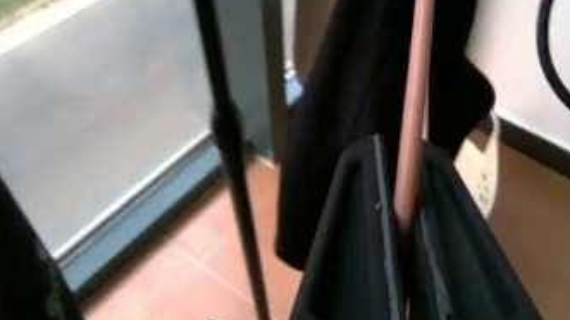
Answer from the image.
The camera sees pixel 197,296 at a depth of 1.358 m.
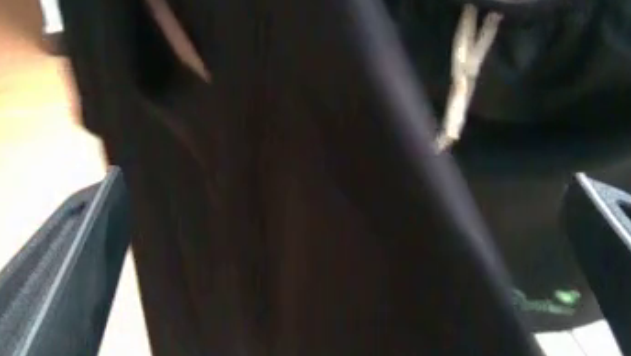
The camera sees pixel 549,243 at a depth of 0.609 m.
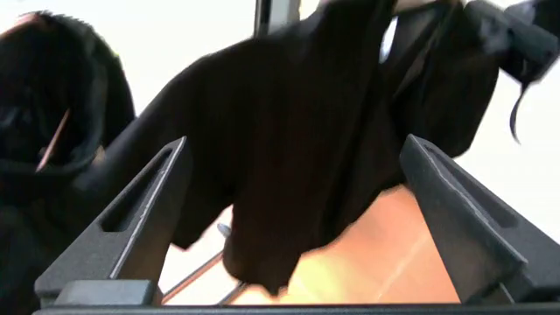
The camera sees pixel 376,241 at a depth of 1.404 m.
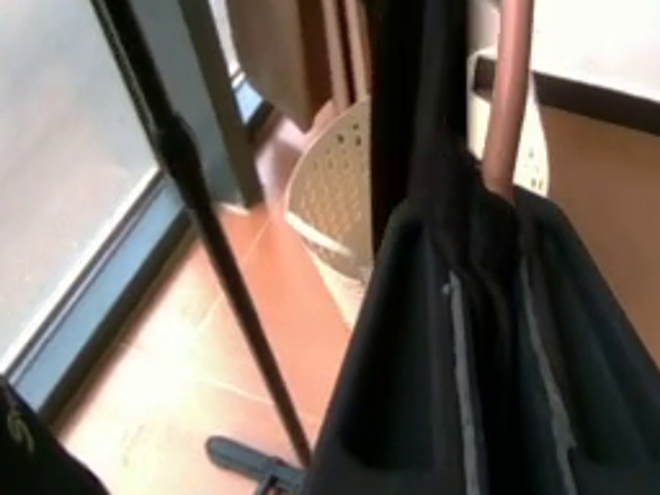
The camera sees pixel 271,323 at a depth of 1.548 m.
